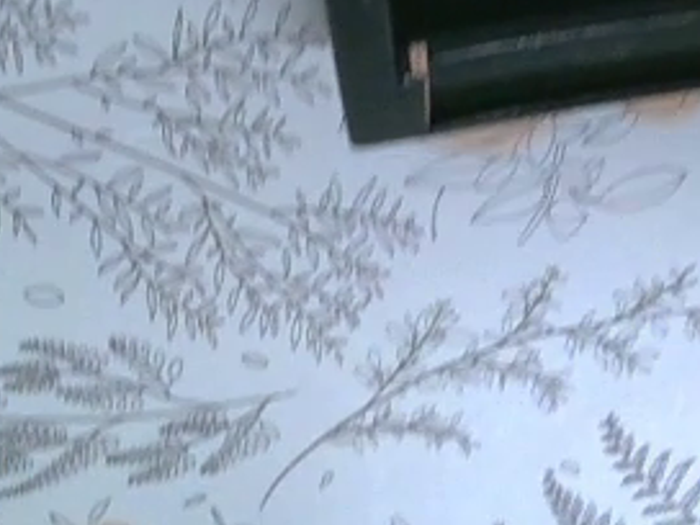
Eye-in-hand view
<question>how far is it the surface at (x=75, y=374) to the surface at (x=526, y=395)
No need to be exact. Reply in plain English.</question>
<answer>I get 0.10 m.</answer>
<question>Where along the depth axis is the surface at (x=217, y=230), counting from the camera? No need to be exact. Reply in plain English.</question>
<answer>0.22 m from the camera.</answer>
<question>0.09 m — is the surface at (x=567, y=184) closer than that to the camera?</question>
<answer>no</answer>
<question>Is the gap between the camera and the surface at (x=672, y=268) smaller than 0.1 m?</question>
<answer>no</answer>
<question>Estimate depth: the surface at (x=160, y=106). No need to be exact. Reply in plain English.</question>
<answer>The depth is 0.22 m.</answer>
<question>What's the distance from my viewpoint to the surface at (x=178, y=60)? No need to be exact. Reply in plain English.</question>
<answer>It's 0.21 m away.</answer>
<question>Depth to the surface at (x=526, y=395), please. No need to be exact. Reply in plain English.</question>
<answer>Close to 0.24 m.</answer>
